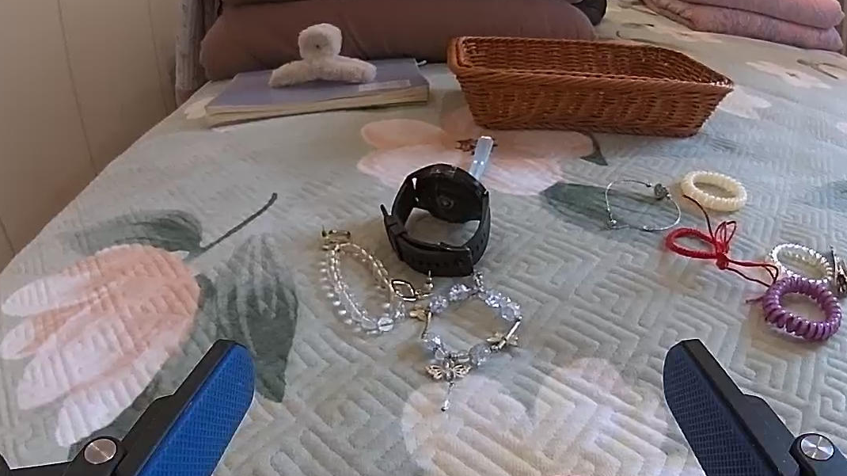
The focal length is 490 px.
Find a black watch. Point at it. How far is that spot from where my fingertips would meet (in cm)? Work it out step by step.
Where the fingertips would meet: at (462, 329), depth: about 13.1 cm
Black watch: at (443, 191), depth: about 30.5 cm
Forward = object depth - fingertip depth = 30.5 - 13.1 = 17.4 cm
Right of the fingertips: about -1.2 cm
Down from the fingertips: about -4.1 cm
Total distance = sqrt(forward^2 + right^2 + down^2) = sqrt(17.4^2 + (-1.2)^2 + (-4.1)^2) = 17.9 cm
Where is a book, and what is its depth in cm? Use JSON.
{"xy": [250, 97], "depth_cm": 53.4}
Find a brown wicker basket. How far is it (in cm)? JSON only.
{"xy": [518, 83], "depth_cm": 41.7}
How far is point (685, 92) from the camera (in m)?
0.426
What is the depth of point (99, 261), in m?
0.274
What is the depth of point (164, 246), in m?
0.291
